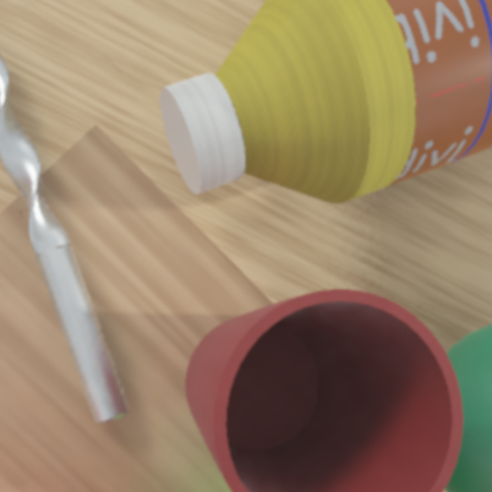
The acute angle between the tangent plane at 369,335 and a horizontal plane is 87 degrees.
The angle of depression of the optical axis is 74 degrees.
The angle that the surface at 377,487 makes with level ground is 87 degrees.
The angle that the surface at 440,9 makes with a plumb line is 86 degrees.
